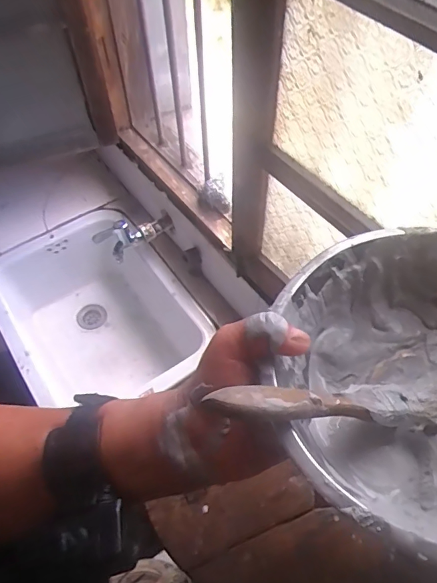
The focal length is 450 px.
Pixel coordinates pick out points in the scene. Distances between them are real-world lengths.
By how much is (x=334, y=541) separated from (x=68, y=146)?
0.92 m

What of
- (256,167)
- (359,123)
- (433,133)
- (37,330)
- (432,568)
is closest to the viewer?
(432,568)

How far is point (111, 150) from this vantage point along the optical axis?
3.395 feet

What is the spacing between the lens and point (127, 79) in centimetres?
95.5

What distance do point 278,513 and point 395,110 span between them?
359mm

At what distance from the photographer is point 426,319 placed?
32.3cm

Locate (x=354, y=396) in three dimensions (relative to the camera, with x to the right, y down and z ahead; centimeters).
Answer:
(7.8, 6.0, 25.4)

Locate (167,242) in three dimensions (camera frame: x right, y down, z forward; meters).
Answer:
(-0.114, -0.111, 1.016)

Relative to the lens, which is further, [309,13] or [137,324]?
[137,324]

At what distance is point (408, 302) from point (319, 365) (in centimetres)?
8.4

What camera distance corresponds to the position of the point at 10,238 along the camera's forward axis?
1.03m

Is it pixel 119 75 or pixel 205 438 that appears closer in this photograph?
pixel 205 438

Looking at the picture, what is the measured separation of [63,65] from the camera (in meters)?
0.89

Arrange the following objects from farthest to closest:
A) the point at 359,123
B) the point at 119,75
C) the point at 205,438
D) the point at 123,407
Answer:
the point at 119,75
the point at 359,123
the point at 123,407
the point at 205,438

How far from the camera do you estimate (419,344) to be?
12.42 inches

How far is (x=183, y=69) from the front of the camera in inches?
41.74

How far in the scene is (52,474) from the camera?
27.0 centimetres

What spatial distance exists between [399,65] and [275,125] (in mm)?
180

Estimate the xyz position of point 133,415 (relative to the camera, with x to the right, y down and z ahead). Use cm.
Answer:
(-5.2, 7.7, 27.6)

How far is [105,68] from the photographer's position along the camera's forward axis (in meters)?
0.90

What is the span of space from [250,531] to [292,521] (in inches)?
1.32

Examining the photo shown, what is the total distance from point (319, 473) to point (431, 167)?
0.32 m

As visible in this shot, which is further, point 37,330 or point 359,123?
point 37,330
